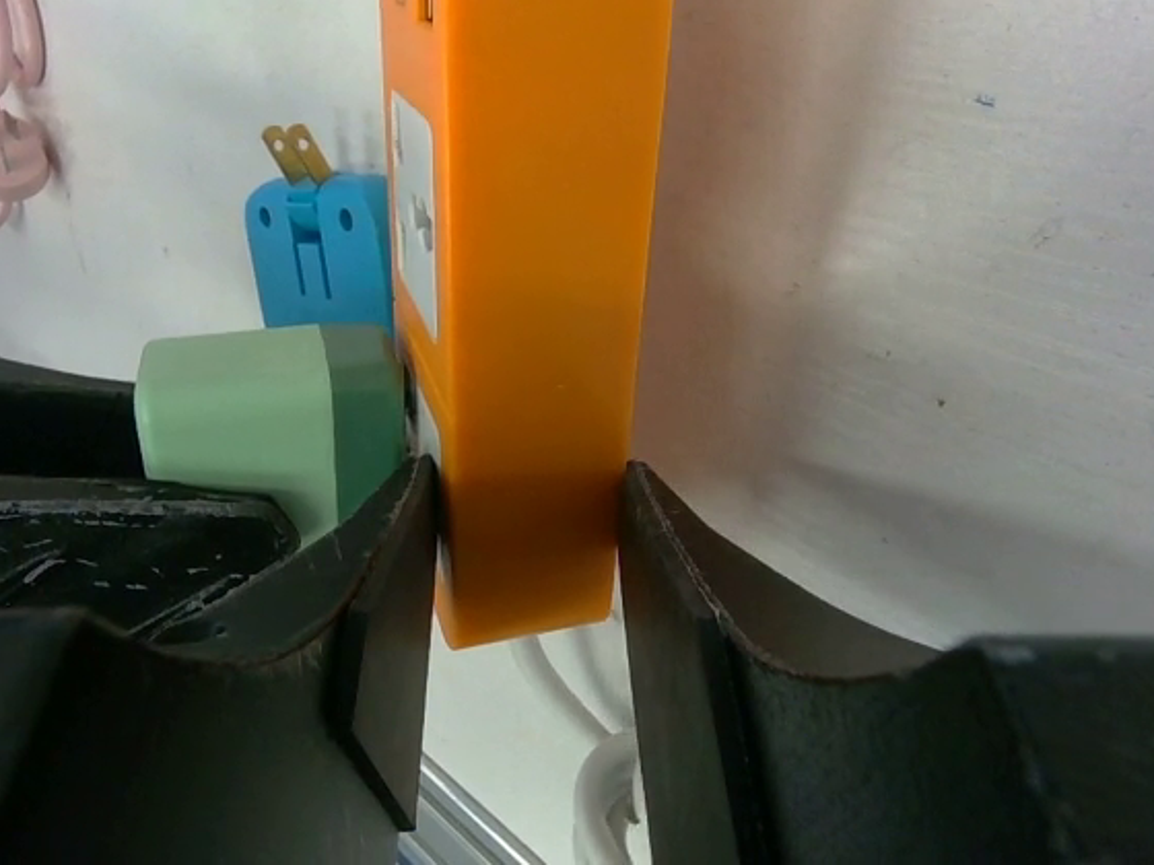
Input: Would a 9cm gap between the fingers be too small for the green plug? Answer yes or no.
Output: no
Input: To sit in the horizontal centre of the image, should the green plug move right or left?
Output: right
